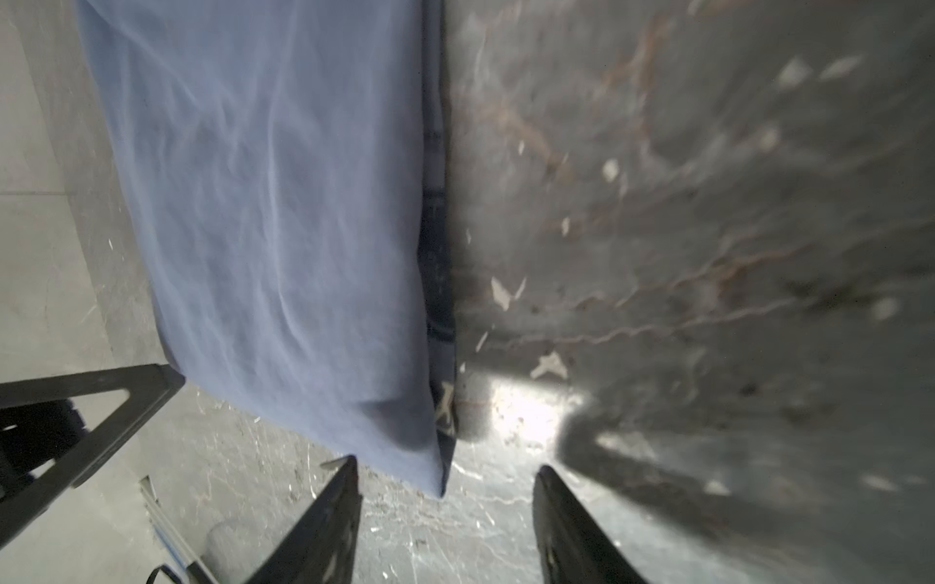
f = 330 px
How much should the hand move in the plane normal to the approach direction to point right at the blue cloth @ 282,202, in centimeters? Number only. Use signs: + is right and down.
(-5.1, -6.5)
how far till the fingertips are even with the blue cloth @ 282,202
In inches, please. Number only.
1.7
